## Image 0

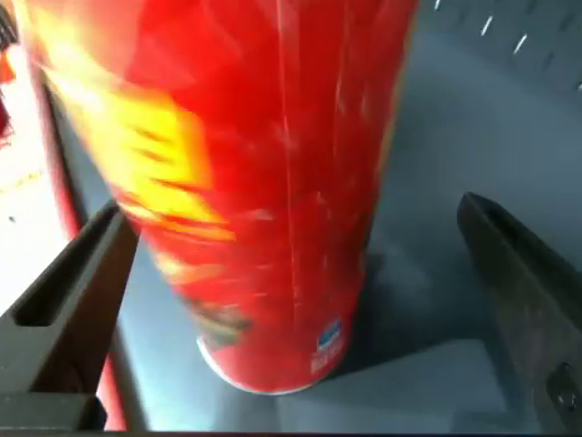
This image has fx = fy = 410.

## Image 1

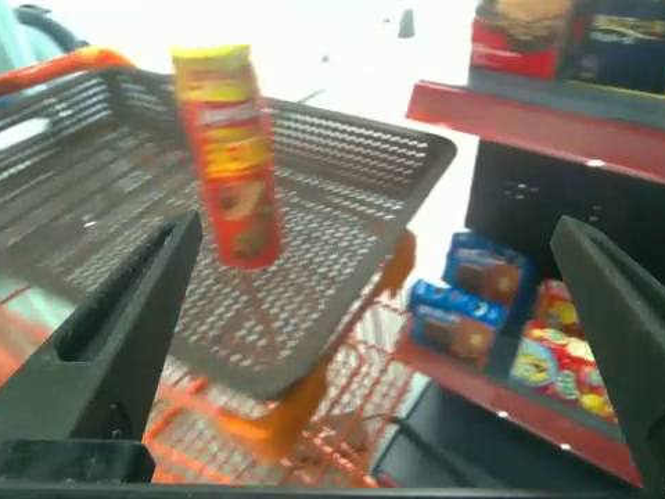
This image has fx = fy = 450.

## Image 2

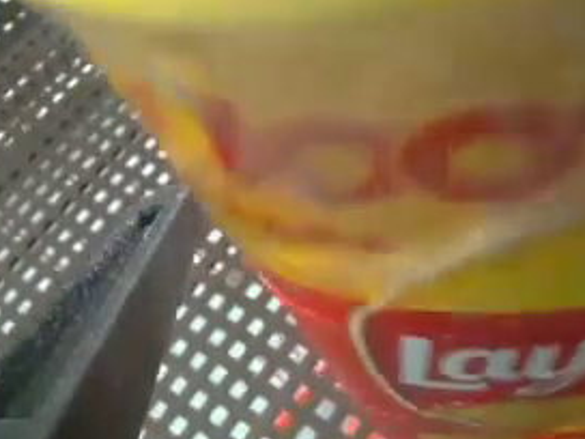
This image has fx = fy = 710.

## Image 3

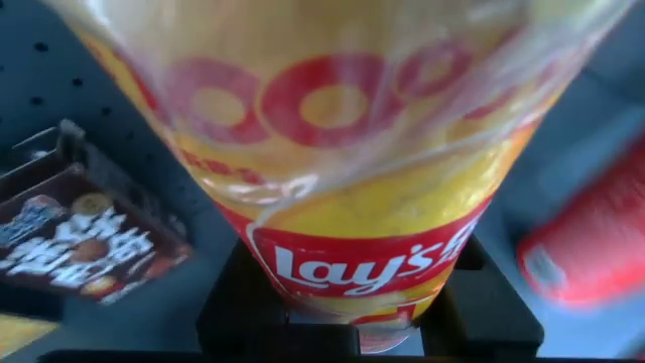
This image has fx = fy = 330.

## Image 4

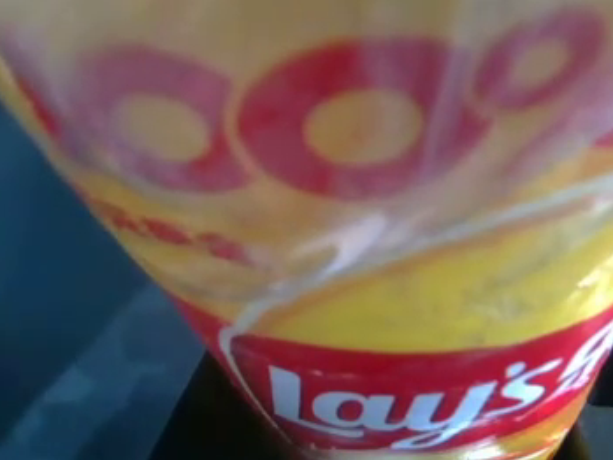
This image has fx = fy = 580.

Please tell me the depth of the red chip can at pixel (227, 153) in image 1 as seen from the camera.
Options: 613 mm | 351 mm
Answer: 351 mm
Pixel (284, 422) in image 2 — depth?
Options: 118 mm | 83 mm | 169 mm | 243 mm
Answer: 243 mm
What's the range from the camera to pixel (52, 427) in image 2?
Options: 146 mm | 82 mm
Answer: 82 mm
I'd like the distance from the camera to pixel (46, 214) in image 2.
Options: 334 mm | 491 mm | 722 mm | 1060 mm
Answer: 334 mm
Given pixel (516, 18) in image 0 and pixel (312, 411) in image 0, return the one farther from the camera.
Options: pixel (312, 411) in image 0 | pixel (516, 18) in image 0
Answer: pixel (516, 18) in image 0
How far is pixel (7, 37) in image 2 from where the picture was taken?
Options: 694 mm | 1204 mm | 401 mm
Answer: 401 mm
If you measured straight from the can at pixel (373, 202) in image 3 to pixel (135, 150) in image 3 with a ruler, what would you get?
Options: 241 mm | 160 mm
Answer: 241 mm
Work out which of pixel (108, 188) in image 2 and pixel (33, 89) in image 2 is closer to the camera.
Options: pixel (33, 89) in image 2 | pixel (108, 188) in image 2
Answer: pixel (108, 188) in image 2
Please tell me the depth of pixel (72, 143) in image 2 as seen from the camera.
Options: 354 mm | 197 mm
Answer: 354 mm
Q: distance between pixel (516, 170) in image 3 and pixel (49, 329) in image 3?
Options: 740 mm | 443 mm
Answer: 443 mm
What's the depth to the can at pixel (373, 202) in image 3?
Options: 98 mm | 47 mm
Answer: 47 mm
